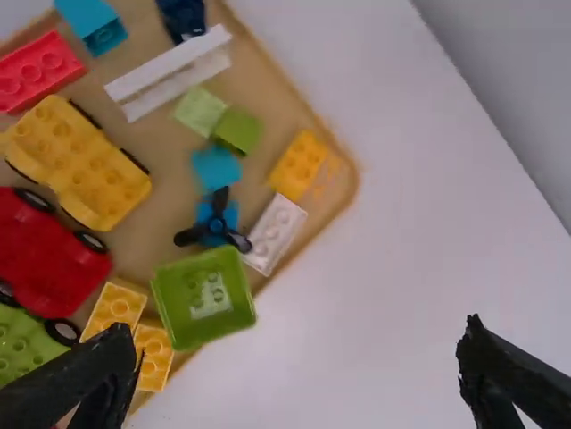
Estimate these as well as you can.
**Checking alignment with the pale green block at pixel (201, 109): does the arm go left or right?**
left

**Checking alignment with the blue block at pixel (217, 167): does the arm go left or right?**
left

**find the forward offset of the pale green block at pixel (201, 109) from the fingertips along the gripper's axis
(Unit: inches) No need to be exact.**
Close to 9in.

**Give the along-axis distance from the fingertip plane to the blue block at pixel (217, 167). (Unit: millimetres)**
196mm ahead.

